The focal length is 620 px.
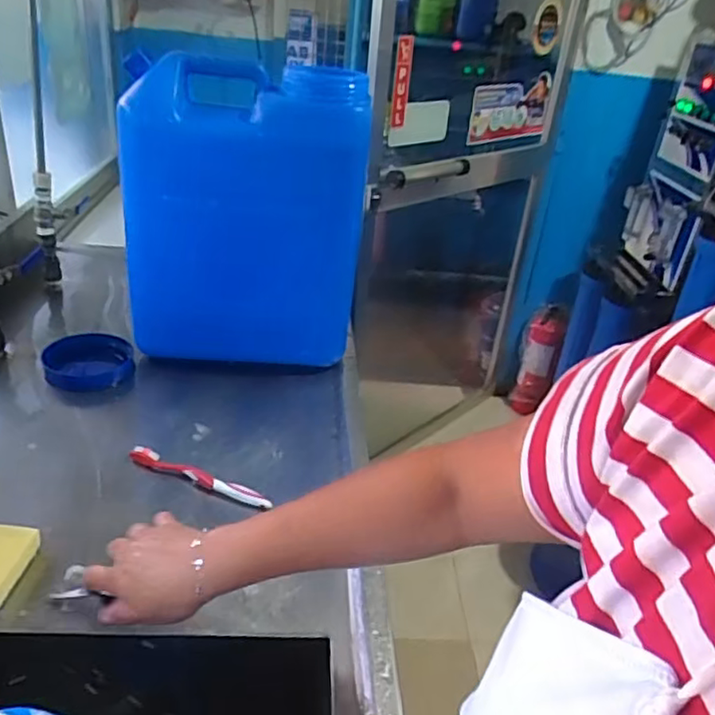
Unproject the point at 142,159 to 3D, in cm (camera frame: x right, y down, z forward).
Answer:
(-26.7, -24.7, 77.8)

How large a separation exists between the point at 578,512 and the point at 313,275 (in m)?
0.65

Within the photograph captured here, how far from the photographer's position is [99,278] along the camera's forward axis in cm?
133.4

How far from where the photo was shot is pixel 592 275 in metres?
2.13

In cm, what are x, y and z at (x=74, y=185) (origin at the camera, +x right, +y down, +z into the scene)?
(-68.2, -41.3, 150.5)

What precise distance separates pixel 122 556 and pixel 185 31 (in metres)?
1.78

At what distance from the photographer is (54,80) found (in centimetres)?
137.0

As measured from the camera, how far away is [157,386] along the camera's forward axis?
0.90 m

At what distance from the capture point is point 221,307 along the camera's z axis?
90.3 cm

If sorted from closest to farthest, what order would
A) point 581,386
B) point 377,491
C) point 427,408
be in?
point 581,386
point 377,491
point 427,408

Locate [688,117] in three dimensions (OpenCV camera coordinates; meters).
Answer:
(0.961, -0.697, 1.814)

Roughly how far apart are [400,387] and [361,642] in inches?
80.04

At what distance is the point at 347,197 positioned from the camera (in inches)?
34.28

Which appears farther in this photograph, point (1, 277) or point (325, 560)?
point (1, 277)

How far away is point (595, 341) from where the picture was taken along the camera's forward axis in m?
1.96

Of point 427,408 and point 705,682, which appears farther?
point 427,408

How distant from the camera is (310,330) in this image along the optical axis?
94.7 centimetres

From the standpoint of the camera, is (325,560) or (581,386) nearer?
(581,386)

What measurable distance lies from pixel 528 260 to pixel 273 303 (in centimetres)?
163.7

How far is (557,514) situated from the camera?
1.093 ft

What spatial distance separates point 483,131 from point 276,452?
1364 mm

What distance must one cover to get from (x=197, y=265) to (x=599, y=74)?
5.590 ft

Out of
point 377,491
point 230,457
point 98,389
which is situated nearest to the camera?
point 377,491
